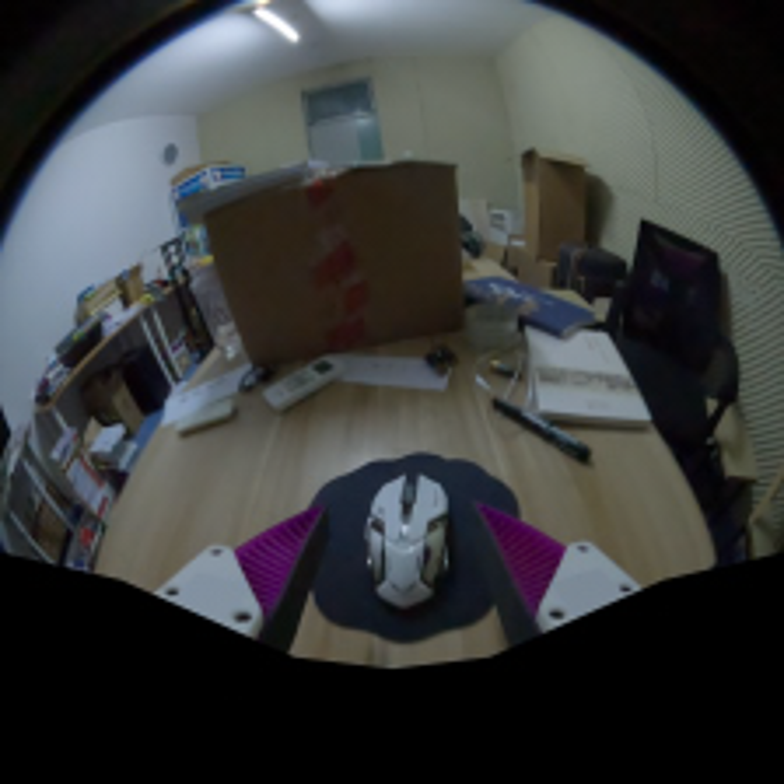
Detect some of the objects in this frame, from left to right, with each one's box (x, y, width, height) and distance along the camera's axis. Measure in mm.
- white paper sheet: [161, 364, 91, 63], 491 mm
- clear plastic container: [192, 256, 50, 104], 531 mm
- large cardboard box: [203, 161, 259, 203], 453 mm
- white remote control: [262, 357, 81, 53], 461 mm
- black mouse pad: [312, 455, 206, 189], 221 mm
- white paper sheet: [340, 354, 108, 38], 475 mm
- white computer mouse: [364, 476, 84, 133], 233 mm
- blue book: [462, 276, 133, 64], 541 mm
- clear plastic container: [466, 301, 52, 49], 473 mm
- white box: [486, 206, 36, 39], 2828 mm
- black pen: [494, 396, 98, 66], 307 mm
- large cardboard box: [522, 147, 66, 115], 1437 mm

